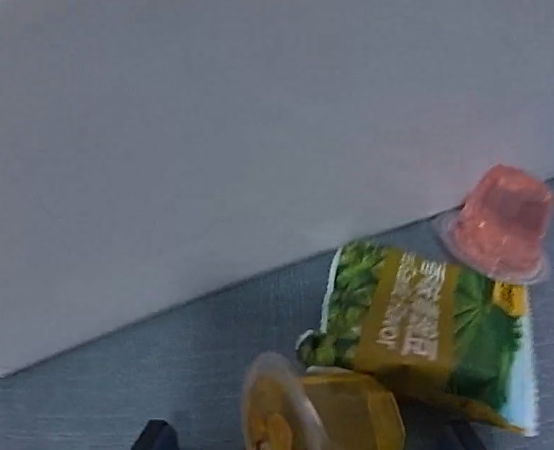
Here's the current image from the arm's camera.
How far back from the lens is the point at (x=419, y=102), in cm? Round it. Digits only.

13

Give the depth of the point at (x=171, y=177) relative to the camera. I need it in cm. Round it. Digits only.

12

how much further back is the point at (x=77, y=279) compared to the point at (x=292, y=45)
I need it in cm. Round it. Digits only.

2

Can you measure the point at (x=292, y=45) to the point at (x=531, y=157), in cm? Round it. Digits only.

13

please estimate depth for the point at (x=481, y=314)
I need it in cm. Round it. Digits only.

12

